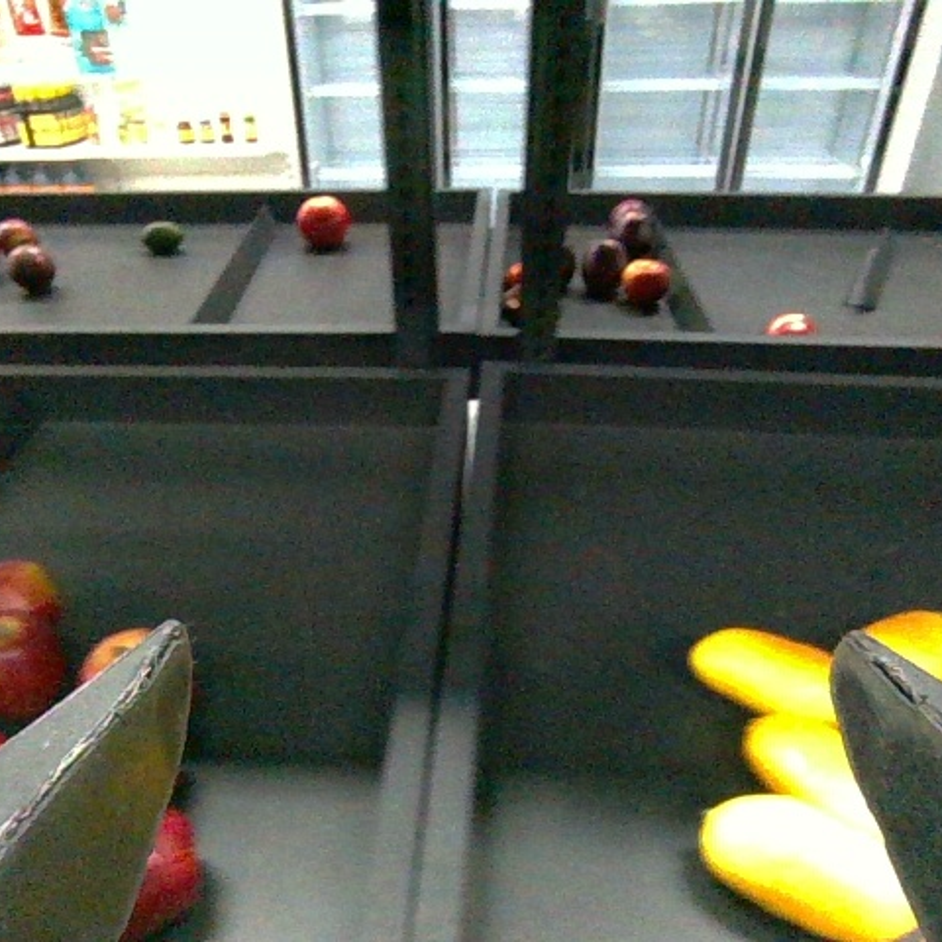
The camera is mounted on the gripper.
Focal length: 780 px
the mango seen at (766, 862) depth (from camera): 17 inches
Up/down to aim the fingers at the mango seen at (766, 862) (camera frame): down
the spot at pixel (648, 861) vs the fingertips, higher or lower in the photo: lower
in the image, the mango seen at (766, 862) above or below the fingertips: below
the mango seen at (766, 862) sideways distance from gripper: 7 inches to the right
